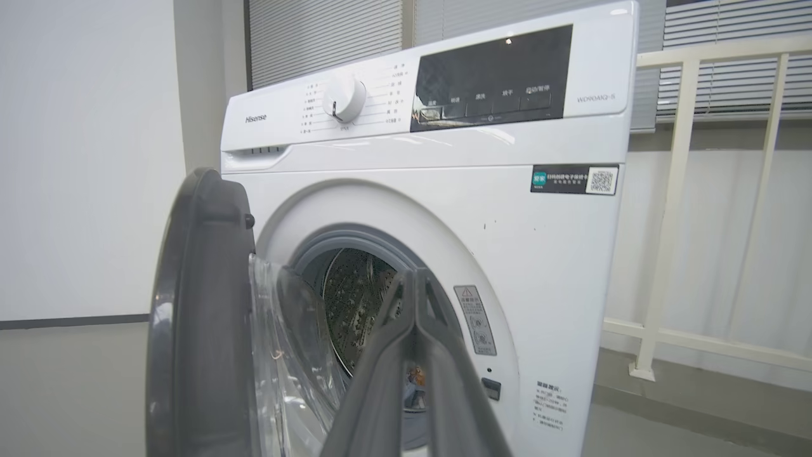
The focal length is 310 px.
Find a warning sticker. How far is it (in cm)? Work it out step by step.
Position in the image: (466, 292)
Edges: (464, 285), (487, 355)
Apparent span = sqrt((487 - 464)**2 + (355 - 285)**2) = 74 px
True span ~ 6.9 cm
Distance from the camera = focal length * true span / apparent span = 310 * 6.9 / 74 = 28.9 cm
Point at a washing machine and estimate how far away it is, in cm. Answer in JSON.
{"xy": [421, 164], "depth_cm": 28.5}
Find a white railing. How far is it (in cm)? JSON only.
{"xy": [681, 56], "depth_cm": 66.9}
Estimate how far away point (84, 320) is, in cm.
139.9
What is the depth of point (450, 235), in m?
0.299
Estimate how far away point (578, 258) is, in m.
0.234
